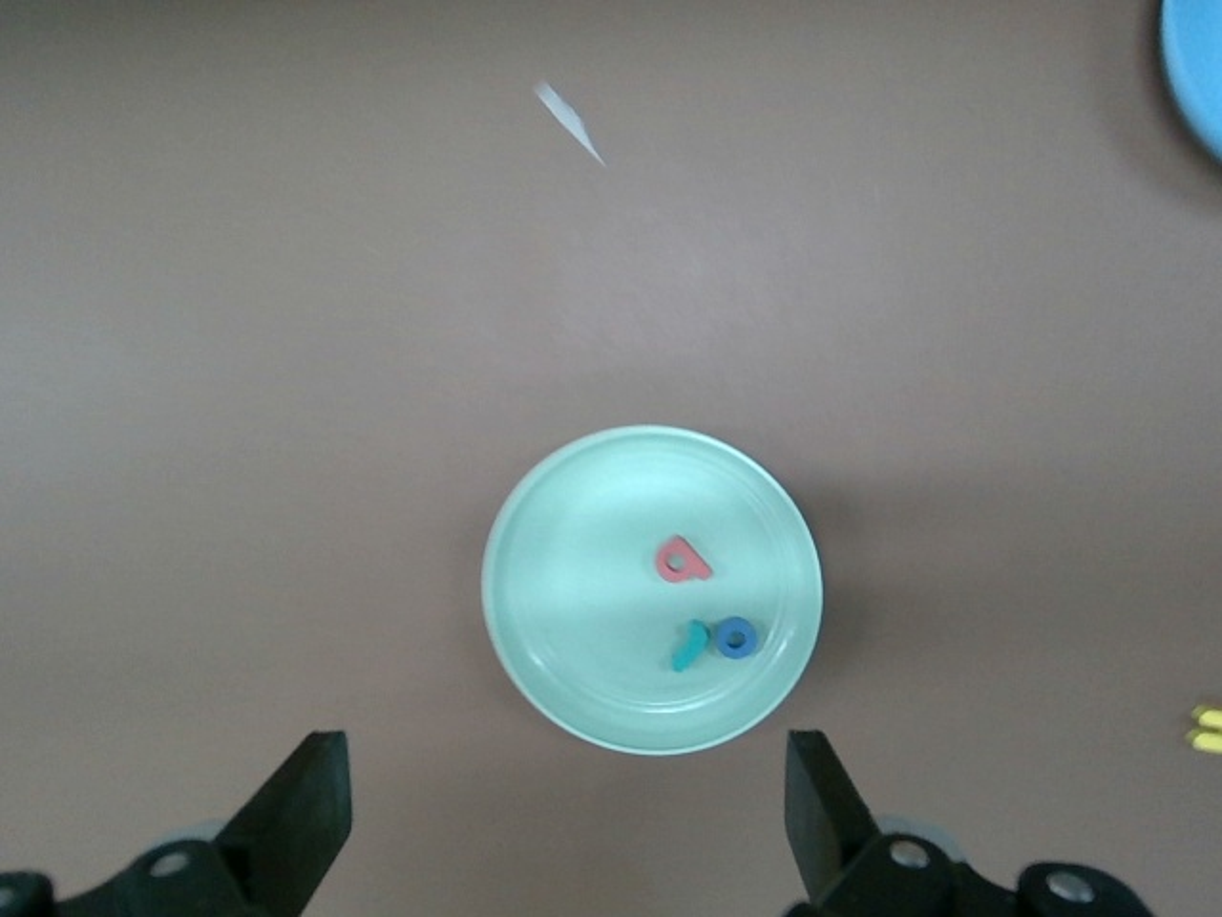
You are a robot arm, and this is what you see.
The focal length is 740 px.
Question: Ignore everything else; how wide is the green plate? No need to be exact.
Answer: 20 cm.

